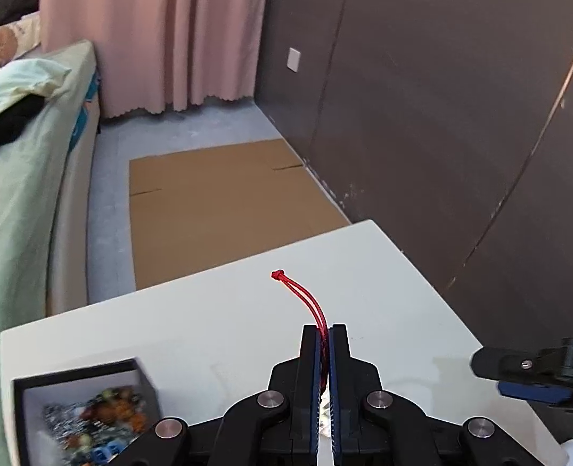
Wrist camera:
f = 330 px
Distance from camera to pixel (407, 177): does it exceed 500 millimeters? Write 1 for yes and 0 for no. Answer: 1
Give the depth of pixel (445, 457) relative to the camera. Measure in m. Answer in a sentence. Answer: Pixel (445, 457) sits 0.055 meters from the camera.
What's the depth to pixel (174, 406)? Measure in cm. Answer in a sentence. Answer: In this image, the depth of pixel (174, 406) is roughly 21.4 centimeters.
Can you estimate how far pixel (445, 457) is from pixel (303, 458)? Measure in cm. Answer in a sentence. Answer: The 3D distance between pixel (303, 458) and pixel (445, 457) comes to 3.3 centimeters.
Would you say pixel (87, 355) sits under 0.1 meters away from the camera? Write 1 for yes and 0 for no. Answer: 0
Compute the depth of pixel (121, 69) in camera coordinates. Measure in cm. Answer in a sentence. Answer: Pixel (121, 69) has a depth from the camera of 121.3 centimeters.
